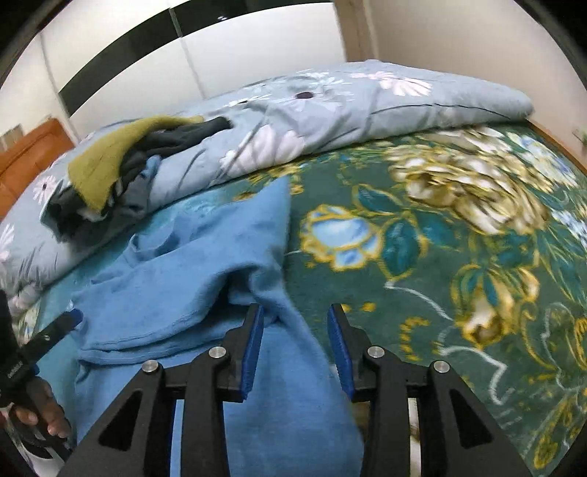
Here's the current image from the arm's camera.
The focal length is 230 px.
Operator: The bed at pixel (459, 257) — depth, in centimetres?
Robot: 15.4 centimetres
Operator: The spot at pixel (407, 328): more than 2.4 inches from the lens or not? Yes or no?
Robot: Yes
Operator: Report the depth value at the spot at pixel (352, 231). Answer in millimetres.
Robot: 203 millimetres
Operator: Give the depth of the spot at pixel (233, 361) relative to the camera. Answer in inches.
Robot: 3.0 inches
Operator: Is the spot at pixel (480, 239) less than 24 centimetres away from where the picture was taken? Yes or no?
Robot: Yes
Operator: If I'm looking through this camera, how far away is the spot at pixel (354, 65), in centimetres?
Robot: 78.4 centimetres
